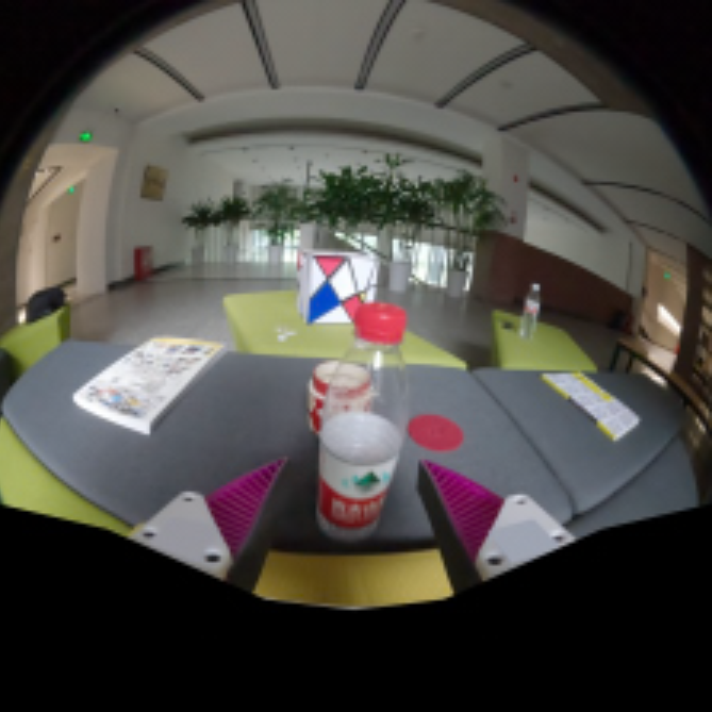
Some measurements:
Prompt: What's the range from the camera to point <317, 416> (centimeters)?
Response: About 37.4 cm.

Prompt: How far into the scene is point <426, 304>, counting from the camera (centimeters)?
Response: About 321.6 cm.

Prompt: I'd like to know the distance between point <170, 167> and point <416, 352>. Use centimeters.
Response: About 604.6 cm.

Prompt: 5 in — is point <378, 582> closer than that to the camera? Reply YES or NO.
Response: NO.

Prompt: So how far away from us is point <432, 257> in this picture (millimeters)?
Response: About 5095 mm.

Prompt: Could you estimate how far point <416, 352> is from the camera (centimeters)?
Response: About 71.6 cm.

